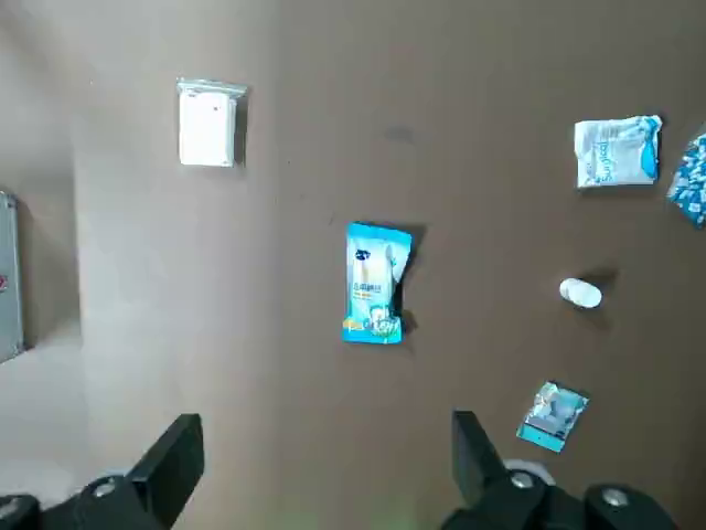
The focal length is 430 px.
Query: What's the z-distance of the gauze located at (207, 131) from the camera? No need to be exact.
Result: approx. 58 cm
Query: What's the z-distance of the surface at (609, 53) from the camera? No need to be exact.
Result: approx. 58 cm
Query: What's the z-distance of the swabs located at (370, 297) from the camera? No need to be exact.
Result: approx. 62 cm
Query: What's the z-distance of the surface at (364, 329) from the camera? No need to be exact.
Result: approx. 63 cm
Query: What's the z-distance of the surface at (327, 314) from the camera? No need to be exact.
Result: approx. 64 cm
Query: What's the z-distance of the surface at (534, 434) from the camera? No need to be exact.
Result: approx. 66 cm
Query: distance camera the surface at (539, 467)
No need to be exact.
Result: approx. 67 cm
